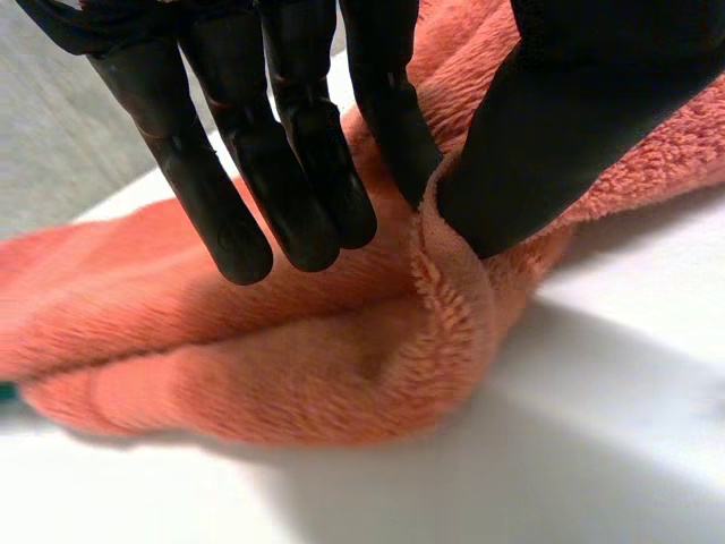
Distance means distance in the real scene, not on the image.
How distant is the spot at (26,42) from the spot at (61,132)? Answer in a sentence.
I'd say 0.099 m.
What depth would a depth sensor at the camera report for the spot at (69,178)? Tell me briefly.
Close to 0.562 m.
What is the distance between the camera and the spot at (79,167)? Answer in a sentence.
It's about 0.566 m away.
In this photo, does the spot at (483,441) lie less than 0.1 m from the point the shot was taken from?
No.
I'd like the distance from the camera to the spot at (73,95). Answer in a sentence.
I'd estimate 0.546 m.
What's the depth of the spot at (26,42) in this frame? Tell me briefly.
Maybe 0.510 m.
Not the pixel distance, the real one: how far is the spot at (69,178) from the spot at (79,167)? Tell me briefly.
Around 0.019 m.
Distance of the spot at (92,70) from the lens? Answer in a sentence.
That's 0.554 m.
